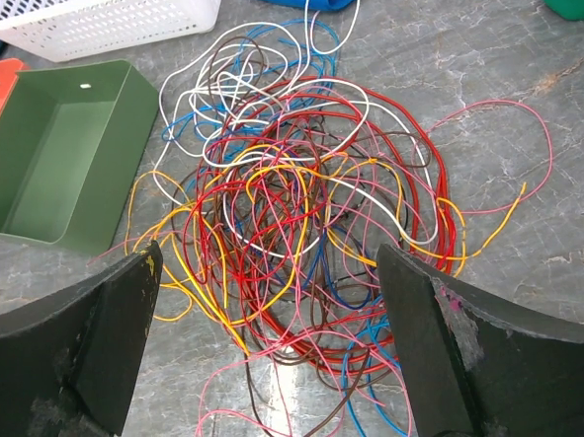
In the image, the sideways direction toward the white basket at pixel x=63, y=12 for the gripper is left.
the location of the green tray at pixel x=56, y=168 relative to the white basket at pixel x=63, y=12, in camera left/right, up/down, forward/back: 4.7 cm left, 15.8 cm down and 7.2 cm forward
